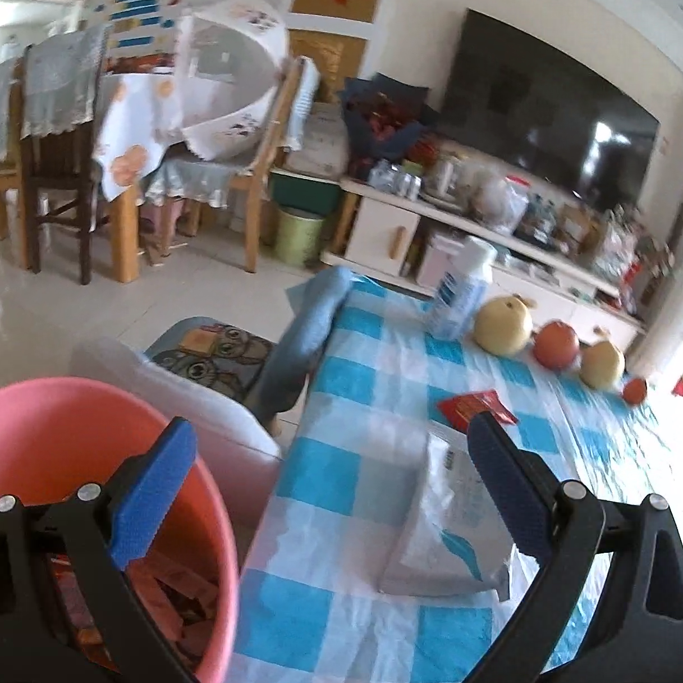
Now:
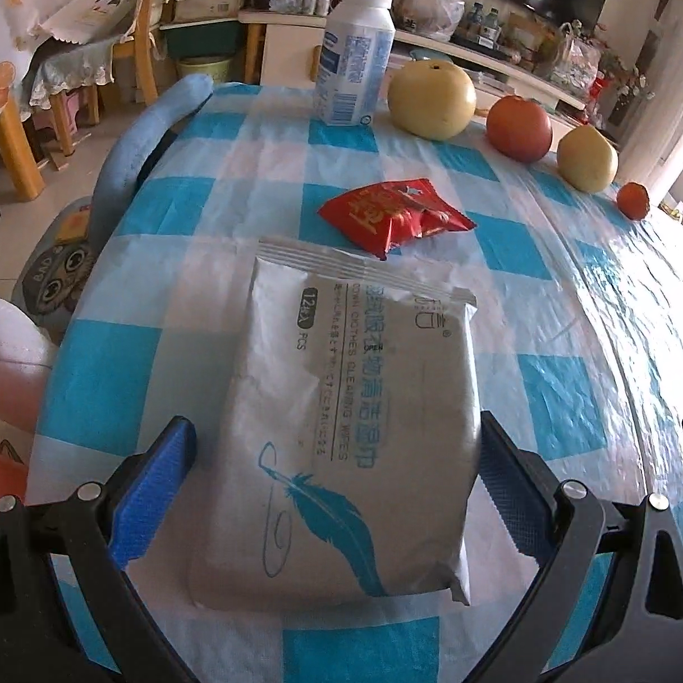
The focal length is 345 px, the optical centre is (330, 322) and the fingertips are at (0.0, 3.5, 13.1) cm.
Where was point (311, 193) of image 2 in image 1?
[432, 392]
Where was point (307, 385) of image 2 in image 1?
[449, 494]
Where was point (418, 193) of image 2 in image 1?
[490, 400]
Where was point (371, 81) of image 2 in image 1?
[469, 314]
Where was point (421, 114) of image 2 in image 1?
[494, 339]
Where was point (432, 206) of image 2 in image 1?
[497, 409]
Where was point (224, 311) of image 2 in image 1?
[394, 453]
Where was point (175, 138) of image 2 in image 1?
[337, 324]
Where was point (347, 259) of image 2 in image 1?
[461, 437]
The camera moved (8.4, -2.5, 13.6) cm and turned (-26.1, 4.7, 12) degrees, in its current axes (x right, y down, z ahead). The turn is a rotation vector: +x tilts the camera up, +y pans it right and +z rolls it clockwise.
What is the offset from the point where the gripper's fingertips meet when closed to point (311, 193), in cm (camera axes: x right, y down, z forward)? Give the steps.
In image 1: (432, 392)
Lens distortion: too large to triangulate
Depth by eye ≈ 19.9 cm
Right of the camera ≈ -1.2 cm
Down from the camera ≈ -7.8 cm
Offset = (right, down, depth) − fingertips = (-1.2, -7.8, 19.9) − (0.0, 3.5, 13.1) = (-1.2, -11.3, 6.8) cm
Between the fingers? no
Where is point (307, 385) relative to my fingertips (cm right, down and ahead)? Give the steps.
In image 1: (449, 494)
Lens distortion: too large to triangulate
Depth by eye ≈ 11.3 cm
Right of the camera = (x − centre x) × depth ÷ focal length = (307 − 330) × 11.3 ÷ 345 = -0.8 cm
Down from the camera = (y − centre y) × depth ÷ focal length = (385 − 322) × 11.3 ÷ 345 = 2.1 cm
Offset = (right, down, depth) − fingertips = (-0.8, 2.1, 11.3) − (0.0, 3.5, 13.1) = (-0.8, -1.4, -1.8) cm
Between the fingers? maybe
